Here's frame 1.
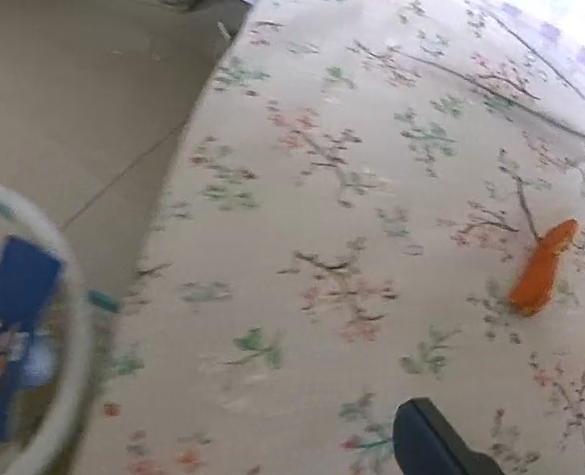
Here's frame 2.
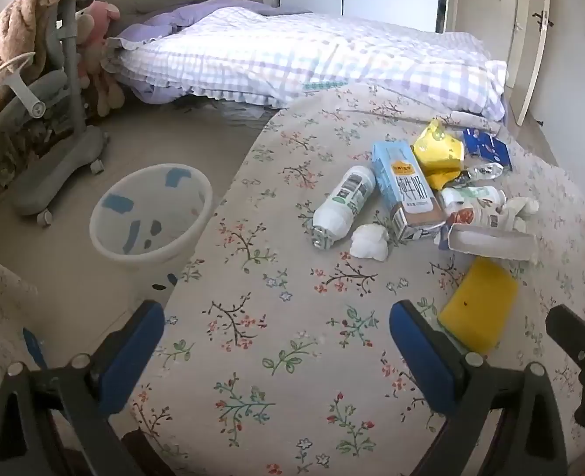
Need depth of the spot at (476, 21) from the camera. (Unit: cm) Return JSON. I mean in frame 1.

{"value_cm": 35.3}

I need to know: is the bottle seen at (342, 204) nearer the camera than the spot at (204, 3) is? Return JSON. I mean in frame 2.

{"value": true}

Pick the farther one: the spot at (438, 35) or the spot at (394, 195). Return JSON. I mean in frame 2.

{"value": "spot at (438, 35)"}

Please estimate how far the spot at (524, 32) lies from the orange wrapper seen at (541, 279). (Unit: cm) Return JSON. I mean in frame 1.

{"value_cm": 21.2}

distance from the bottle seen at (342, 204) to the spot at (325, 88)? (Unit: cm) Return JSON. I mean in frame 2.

{"value_cm": 40.5}

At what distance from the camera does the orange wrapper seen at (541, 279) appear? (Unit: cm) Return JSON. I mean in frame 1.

{"value_cm": 26.1}

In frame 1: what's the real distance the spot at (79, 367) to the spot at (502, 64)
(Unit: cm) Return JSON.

{"value_cm": 35.6}

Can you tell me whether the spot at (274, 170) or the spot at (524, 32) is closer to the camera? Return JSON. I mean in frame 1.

{"value": "spot at (274, 170)"}

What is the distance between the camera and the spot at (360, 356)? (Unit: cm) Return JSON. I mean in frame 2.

{"value_cm": 19.3}

